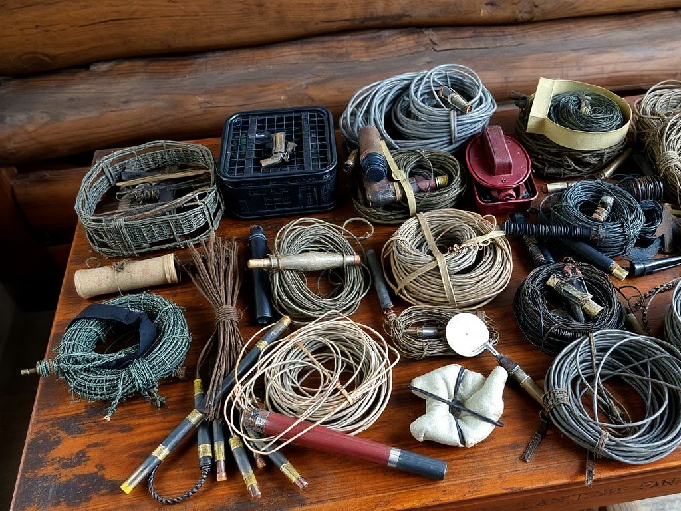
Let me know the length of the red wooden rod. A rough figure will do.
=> 279 mm
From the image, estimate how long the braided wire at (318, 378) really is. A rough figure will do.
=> 264 mm
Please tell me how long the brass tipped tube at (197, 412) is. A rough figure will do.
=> 327 mm
